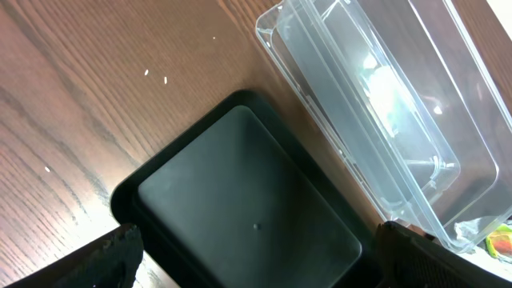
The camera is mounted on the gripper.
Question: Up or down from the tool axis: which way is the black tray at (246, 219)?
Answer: You'd move down.

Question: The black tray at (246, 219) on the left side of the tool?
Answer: yep

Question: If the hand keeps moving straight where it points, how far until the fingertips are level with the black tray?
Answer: Roughly 163 mm ahead of the tips.

